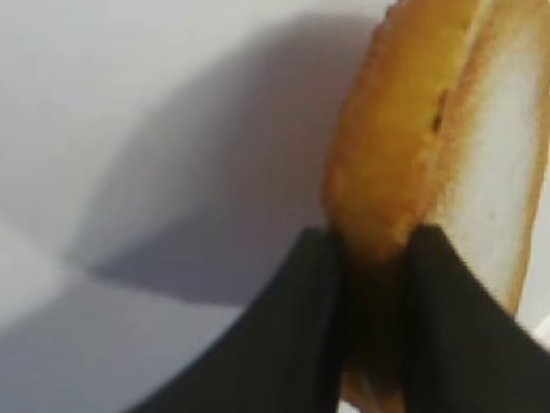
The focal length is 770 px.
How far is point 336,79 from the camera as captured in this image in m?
0.182

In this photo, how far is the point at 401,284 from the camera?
0.111 meters

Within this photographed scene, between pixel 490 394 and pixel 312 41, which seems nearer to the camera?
pixel 490 394

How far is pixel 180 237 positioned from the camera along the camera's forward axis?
16.8 centimetres

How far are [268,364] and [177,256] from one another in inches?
3.56

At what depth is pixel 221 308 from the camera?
17.7cm

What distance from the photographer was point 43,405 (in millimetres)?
160

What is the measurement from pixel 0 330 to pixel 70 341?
1.3cm

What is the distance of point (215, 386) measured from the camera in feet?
0.250

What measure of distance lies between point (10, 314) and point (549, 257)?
0.162 m

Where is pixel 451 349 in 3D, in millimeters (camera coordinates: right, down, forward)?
(19, 15, 81)

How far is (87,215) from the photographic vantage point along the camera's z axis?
0.156 m

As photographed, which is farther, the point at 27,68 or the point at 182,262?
the point at 182,262

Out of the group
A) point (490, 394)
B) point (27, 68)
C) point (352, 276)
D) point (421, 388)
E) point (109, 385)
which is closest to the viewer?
point (490, 394)

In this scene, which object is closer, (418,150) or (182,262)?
(418,150)

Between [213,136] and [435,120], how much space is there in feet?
0.218

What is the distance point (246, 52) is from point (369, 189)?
0.065 meters

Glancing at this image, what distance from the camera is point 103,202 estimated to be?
6.18 inches

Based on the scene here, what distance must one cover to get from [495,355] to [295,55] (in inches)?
4.26

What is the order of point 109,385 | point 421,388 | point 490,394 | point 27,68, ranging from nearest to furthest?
1. point 490,394
2. point 421,388
3. point 27,68
4. point 109,385

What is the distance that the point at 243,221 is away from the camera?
17.5 centimetres

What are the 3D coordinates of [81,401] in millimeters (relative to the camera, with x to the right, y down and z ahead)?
(-38, 38, 163)

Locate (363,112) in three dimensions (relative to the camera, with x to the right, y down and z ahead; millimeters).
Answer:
(14, -14, 118)
